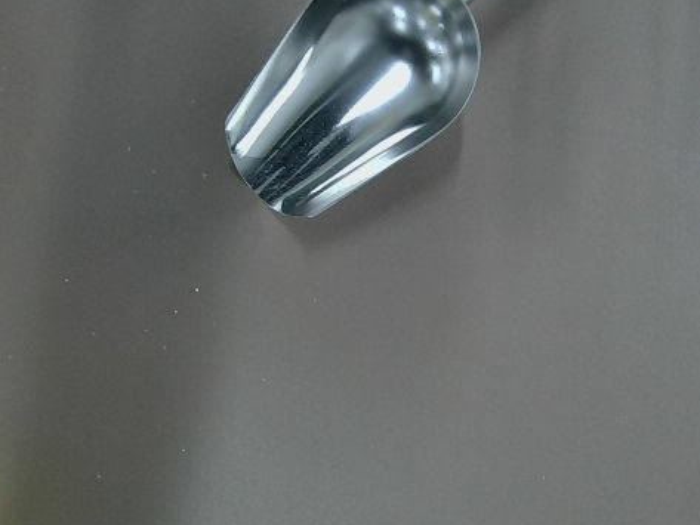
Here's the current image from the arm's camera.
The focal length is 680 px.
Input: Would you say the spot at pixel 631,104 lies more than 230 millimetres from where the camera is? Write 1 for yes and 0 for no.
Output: 1
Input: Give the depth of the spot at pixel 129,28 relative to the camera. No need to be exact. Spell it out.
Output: Three hundred eighty-three millimetres.
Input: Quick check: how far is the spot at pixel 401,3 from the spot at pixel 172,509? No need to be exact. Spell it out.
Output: Two hundred ninety-five millimetres.
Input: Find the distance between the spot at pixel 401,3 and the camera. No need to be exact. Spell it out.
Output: Three hundred fifty-four millimetres.
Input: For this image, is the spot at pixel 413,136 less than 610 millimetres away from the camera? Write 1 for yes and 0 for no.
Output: 1
